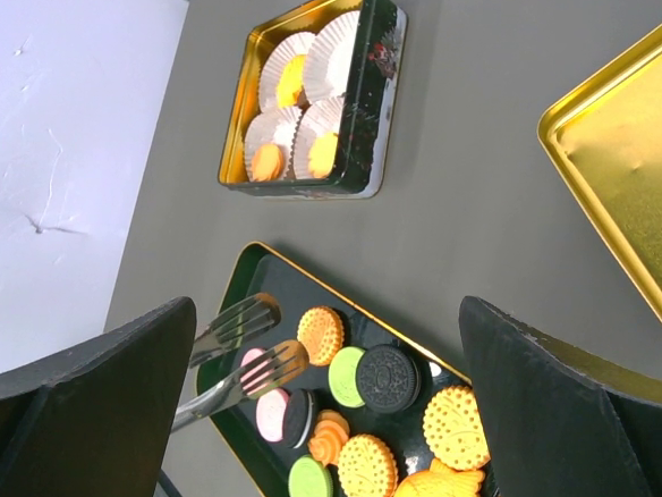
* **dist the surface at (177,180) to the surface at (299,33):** 0.30 m
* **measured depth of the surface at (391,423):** 0.31 m
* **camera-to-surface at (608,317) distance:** 0.24 m
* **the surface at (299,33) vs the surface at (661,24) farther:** The surface at (299,33)
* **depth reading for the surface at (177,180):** 0.65 m
